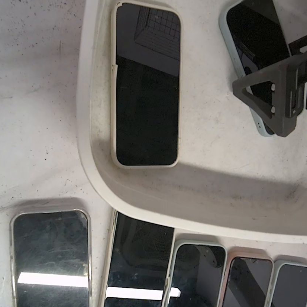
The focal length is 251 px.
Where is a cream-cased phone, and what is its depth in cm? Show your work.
Pixel: (146, 83)
Edge pixels: (115, 84), (178, 85)
Size in pixels = √((178 - 115)² + (85 - 84)²) = 63 px
Real size ≈ 6.8 cm
Distance from the camera = focal length · real size / size in pixels = 251 · 6.8 / 63 = 27.1 cm
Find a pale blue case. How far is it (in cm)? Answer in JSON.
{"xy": [252, 29], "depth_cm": 28.9}
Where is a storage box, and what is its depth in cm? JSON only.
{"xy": [223, 230], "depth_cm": 21.9}
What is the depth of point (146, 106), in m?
0.260
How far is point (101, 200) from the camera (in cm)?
26.8
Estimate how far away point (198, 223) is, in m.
0.210
